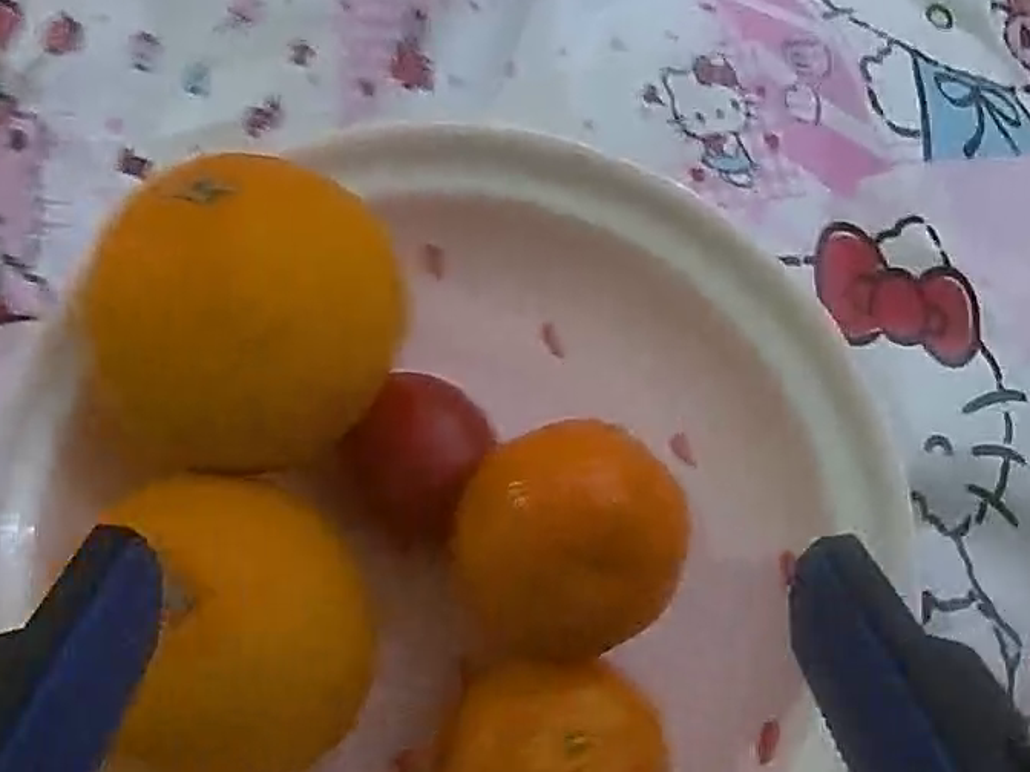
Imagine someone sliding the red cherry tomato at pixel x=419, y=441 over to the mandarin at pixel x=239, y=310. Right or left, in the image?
left

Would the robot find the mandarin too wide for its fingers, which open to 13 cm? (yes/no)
no

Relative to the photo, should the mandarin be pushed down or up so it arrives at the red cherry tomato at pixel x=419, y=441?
down

